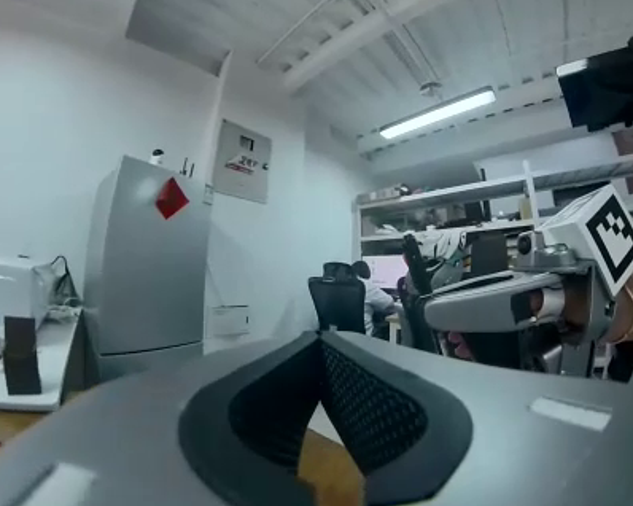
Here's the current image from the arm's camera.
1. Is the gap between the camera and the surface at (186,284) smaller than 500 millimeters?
no
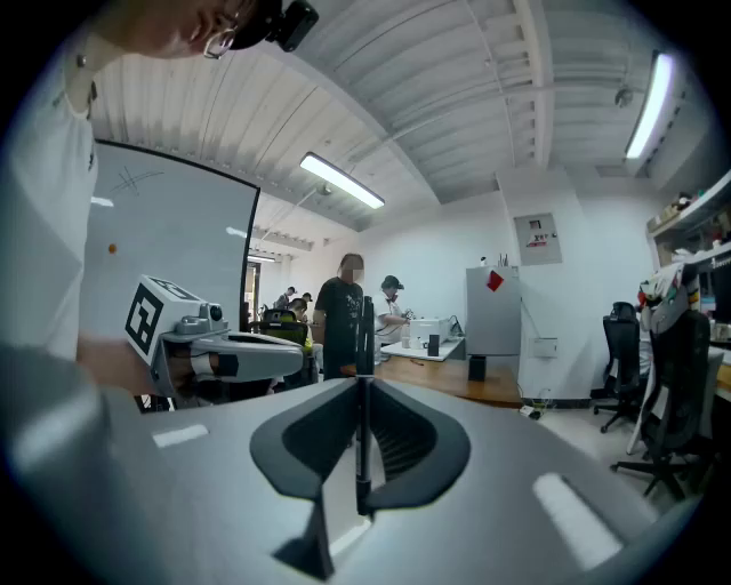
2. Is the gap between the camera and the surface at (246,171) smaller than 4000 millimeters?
yes
